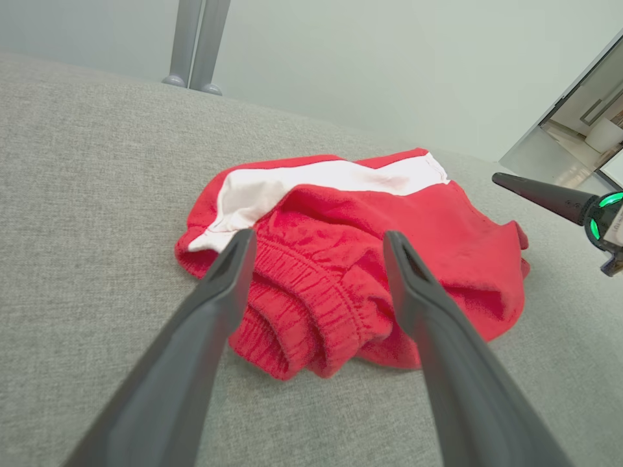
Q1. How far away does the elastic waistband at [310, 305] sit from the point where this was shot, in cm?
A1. 12.9 cm, roughly.

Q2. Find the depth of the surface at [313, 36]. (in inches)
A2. The surface at [313, 36] sits about 22.7 in away.

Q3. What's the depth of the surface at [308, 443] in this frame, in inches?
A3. Roughly 5.5 in.

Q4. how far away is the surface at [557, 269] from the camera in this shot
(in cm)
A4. The depth is 36.1 cm.

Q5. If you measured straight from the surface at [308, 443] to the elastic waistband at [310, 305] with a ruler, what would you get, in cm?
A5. Estimated: 6.3 cm.

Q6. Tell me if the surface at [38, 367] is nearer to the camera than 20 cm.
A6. Yes.

